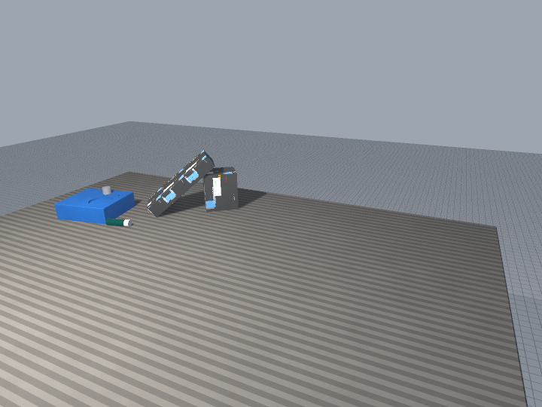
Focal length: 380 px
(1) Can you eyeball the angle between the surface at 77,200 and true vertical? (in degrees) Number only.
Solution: 90
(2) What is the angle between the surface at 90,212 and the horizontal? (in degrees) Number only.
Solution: 90
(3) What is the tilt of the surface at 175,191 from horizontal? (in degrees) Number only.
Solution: 90
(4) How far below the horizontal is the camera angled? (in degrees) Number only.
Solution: 21
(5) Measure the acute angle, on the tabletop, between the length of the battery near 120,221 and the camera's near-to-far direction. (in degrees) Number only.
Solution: 79
